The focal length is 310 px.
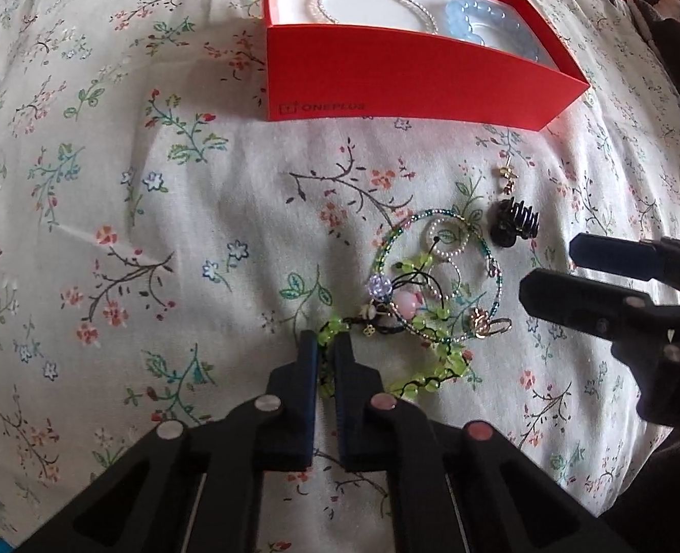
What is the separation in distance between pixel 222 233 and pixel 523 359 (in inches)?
6.09

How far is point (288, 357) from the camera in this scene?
4.68 inches

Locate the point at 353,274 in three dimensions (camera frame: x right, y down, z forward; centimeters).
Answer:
(0.6, -0.1, 12.8)

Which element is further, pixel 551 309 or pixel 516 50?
pixel 516 50

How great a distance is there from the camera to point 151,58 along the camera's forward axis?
12.1cm

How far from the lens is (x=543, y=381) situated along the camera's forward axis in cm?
13.7

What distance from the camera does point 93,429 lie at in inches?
3.71

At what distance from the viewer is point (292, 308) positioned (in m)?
0.12

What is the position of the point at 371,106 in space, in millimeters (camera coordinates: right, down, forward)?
(16, -81, 134)

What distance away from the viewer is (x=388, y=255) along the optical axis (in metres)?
0.13

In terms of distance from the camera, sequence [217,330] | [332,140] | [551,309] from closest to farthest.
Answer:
[551,309] < [217,330] < [332,140]

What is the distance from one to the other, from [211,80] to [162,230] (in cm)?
8.3

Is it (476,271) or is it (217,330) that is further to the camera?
(476,271)

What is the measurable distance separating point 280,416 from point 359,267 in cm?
7.1

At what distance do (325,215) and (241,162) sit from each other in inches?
1.72

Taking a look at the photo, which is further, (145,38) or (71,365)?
(145,38)

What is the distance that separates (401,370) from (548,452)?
11.1 centimetres

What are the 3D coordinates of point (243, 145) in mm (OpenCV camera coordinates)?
(-43, -58, 127)

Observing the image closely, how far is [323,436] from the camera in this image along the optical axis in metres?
0.12

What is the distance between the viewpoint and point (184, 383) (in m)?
0.11

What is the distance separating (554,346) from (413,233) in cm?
10.5

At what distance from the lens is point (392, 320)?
5.07 inches

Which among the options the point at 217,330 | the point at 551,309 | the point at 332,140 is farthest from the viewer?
the point at 332,140
